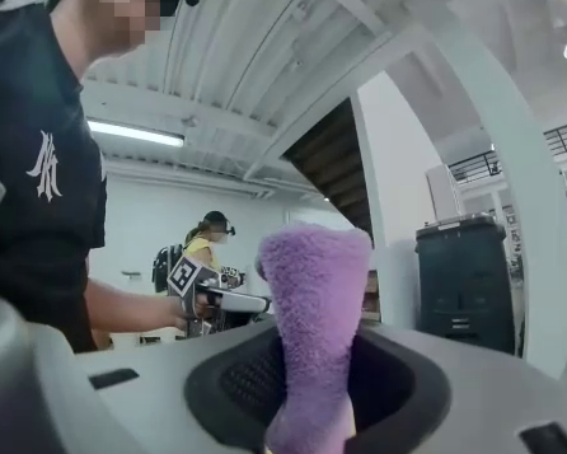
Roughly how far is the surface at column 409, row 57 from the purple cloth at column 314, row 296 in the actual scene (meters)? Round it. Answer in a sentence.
The distance from the surface at column 409, row 57 to the purple cloth at column 314, row 296 is 4.4 meters.
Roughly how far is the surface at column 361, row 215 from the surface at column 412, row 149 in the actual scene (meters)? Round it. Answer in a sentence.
The distance from the surface at column 361, row 215 to the surface at column 412, row 149 is 1.4 meters.
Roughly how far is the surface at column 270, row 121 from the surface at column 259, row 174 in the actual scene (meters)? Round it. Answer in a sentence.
The distance from the surface at column 270, row 121 to the surface at column 259, row 174 is 1.1 meters.
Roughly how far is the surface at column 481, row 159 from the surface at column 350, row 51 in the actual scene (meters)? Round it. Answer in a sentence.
The distance from the surface at column 481, row 159 to the surface at column 350, row 51 is 6.1 meters.
